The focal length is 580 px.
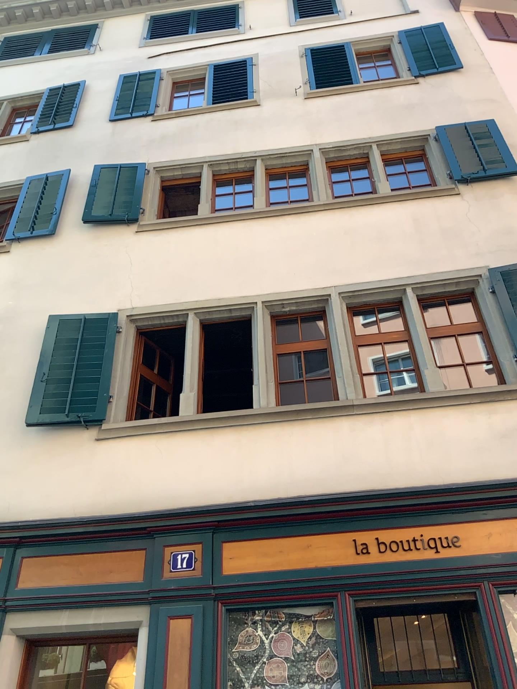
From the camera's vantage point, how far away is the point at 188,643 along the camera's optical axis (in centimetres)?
428

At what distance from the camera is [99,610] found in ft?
14.8

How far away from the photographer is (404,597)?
4.27 meters

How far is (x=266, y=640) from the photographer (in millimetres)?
4395

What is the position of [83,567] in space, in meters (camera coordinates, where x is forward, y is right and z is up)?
(4.74, -1.45, -1.85)

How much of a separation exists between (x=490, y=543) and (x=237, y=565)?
1.94 meters

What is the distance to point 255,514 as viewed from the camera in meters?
4.71

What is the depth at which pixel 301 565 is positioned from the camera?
176 inches

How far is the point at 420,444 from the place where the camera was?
492 cm

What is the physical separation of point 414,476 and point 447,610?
3.31 ft

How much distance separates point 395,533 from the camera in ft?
14.7

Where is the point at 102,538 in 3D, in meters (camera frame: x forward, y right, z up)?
(4.79, -1.31, -1.63)

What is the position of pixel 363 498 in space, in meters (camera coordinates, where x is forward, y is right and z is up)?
(4.65, 0.84, -1.25)

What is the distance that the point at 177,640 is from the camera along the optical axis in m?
4.29
